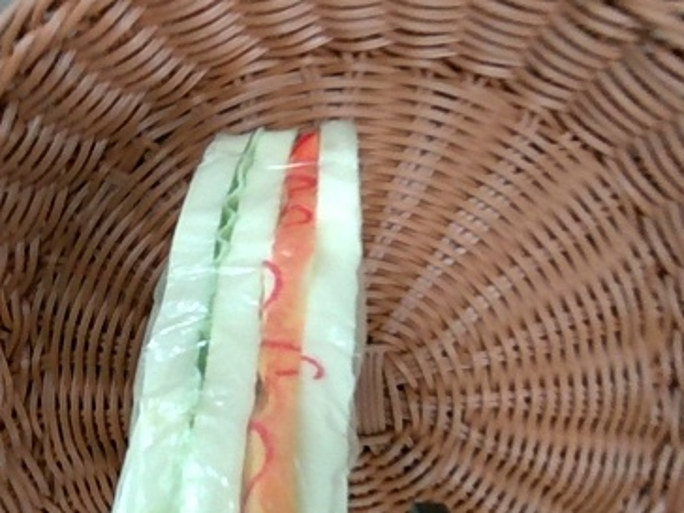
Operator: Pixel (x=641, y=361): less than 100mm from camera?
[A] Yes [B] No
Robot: [B] No
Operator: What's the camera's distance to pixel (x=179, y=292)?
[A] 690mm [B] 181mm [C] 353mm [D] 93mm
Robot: [B] 181mm
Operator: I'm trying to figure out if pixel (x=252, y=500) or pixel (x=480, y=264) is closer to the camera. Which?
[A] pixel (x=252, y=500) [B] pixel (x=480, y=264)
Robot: [A] pixel (x=252, y=500)
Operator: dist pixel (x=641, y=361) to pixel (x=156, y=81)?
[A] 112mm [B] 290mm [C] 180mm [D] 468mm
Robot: [C] 180mm
